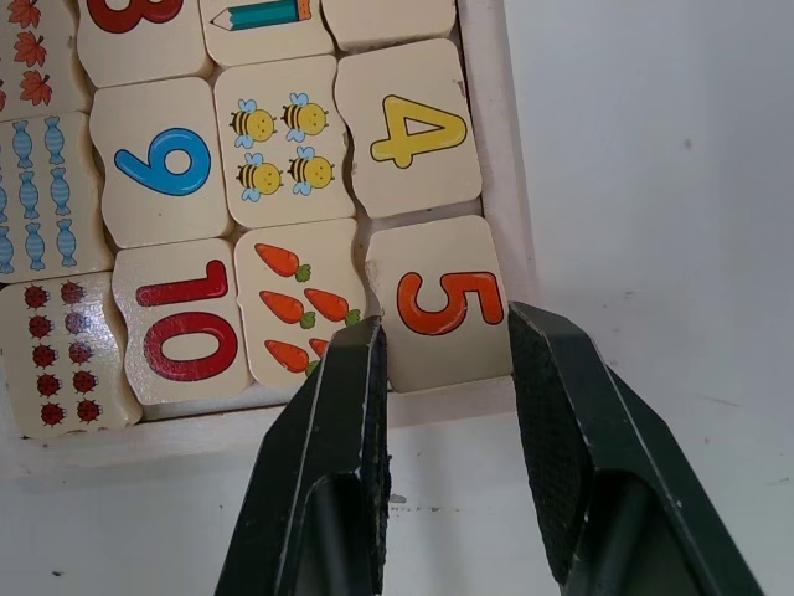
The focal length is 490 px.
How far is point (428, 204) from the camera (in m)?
0.106
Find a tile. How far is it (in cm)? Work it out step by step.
Pixel: (434, 278)
Edge pixels: (425, 224), (454, 383)
Apparent span = √((454 − 425)² + (383 − 224)²) = 162 px
Actual span ≈ 3.4 cm
Depth = focal length × actual span ÷ apparent span = 490 × 3.4 ÷ 162 = 10.3 cm
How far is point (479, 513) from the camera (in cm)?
11.6
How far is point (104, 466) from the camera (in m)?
0.117
